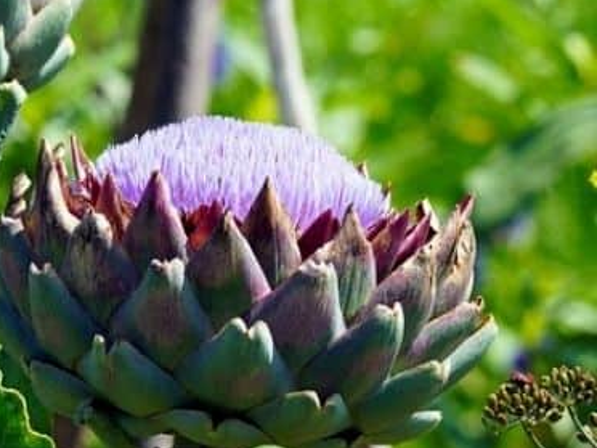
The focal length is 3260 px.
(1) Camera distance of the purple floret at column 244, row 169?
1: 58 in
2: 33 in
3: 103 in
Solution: 2
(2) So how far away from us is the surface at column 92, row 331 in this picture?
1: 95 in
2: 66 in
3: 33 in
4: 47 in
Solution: 3
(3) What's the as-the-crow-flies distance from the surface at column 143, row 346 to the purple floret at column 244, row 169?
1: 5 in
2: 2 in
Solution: 2
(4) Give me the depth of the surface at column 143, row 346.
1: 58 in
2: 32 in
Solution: 2
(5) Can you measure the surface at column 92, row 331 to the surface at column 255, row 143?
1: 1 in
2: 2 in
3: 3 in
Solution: 3
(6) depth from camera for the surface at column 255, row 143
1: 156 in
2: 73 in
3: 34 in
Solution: 3
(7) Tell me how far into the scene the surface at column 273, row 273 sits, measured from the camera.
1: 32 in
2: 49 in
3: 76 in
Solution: 1
